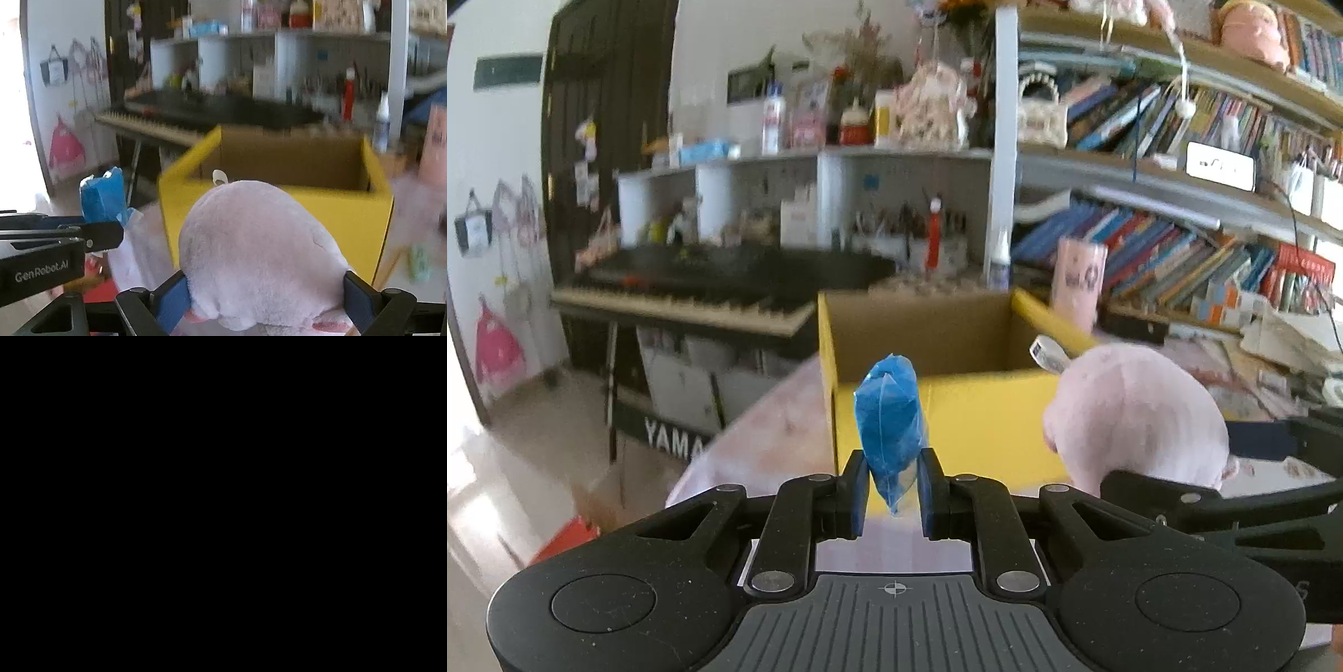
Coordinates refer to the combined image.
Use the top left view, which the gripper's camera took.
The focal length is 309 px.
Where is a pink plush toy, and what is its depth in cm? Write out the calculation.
Position in the image: (263, 254)
Edge pixels: (179, 233), (342, 293)
Apparent span = sqrt((342 - 179)^2 + (293 - 233)^2) = 174 px
Actual span ≈ 7.4 cm
Depth = focal length * actual span / apparent span = 309 * 7.4 / 174 = 13.1 cm
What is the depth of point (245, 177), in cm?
50.7
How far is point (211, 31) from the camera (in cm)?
105.9
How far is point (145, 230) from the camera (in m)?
0.43
